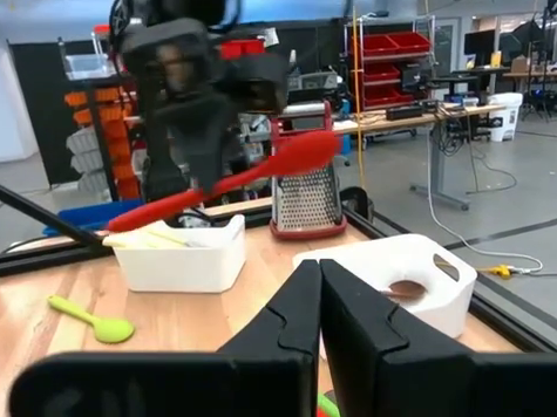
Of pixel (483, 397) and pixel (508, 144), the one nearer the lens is pixel (483, 397).
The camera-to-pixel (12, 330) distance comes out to 0.55 m.
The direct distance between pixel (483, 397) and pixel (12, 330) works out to 0.67 m.
